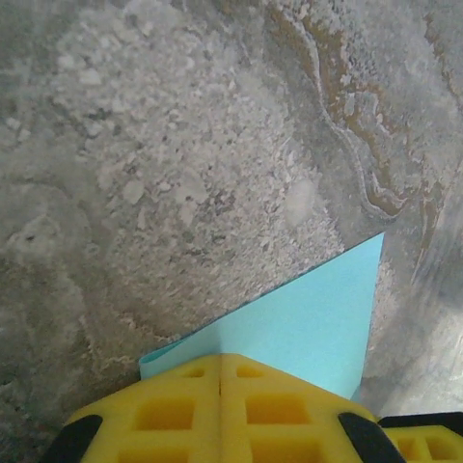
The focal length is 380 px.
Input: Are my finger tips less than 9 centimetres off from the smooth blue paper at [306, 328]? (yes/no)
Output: Yes
